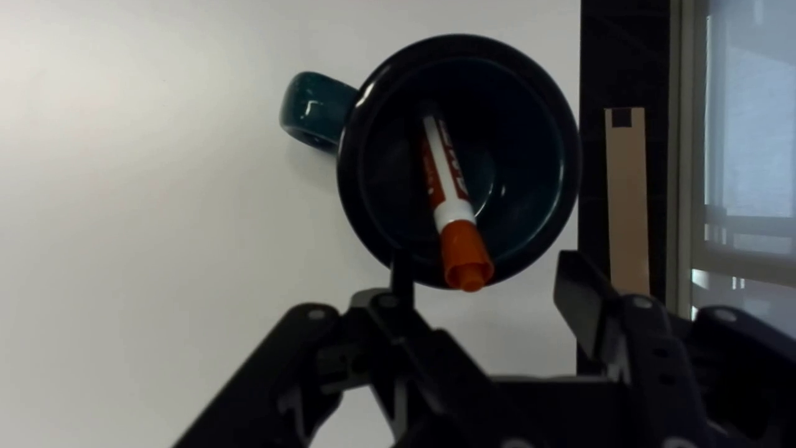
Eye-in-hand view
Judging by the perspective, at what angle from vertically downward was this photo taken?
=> 8 deg
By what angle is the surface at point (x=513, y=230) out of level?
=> 75 deg
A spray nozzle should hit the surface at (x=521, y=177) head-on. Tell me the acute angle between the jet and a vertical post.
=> 79 deg
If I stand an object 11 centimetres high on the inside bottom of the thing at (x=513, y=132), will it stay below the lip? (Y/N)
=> N
